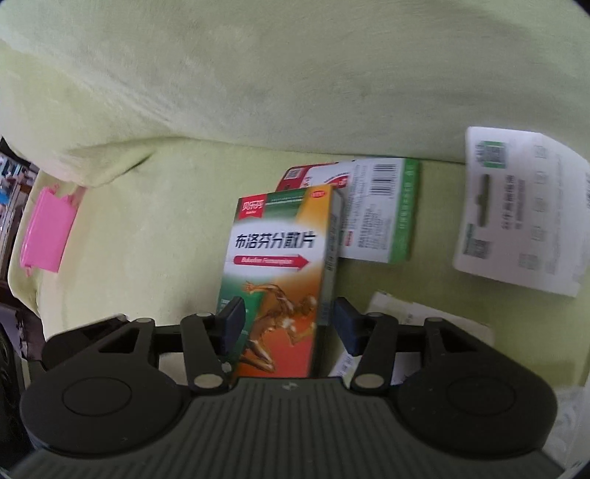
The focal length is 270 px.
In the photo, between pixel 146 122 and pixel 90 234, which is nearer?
pixel 146 122

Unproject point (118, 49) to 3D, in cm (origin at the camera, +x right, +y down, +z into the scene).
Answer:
(-12.0, -13.1, 13.4)

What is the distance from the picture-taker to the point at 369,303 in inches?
6.39

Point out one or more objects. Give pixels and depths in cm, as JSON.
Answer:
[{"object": "white printed card", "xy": [516, 210], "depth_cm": 9.9}, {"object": "backrest", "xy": [295, 74], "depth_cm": 12.8}, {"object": "barcode", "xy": [383, 179], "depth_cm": 17.8}]

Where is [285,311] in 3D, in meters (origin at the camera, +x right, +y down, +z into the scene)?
(-0.002, 0.048, 0.166)

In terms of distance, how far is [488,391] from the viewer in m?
0.041

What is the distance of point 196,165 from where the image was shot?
0.326 m

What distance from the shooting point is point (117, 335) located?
0.071m

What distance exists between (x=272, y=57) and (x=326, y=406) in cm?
14.5

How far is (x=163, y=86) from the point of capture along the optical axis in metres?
0.175

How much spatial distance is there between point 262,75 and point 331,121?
52 millimetres

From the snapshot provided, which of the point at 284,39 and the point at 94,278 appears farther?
the point at 94,278

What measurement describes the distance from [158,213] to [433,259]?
0.326m

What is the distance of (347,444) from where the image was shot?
0.036 metres

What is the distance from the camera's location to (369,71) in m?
0.109

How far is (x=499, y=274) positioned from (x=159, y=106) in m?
0.282

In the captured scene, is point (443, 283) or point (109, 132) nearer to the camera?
point (443, 283)

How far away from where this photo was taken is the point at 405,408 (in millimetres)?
42
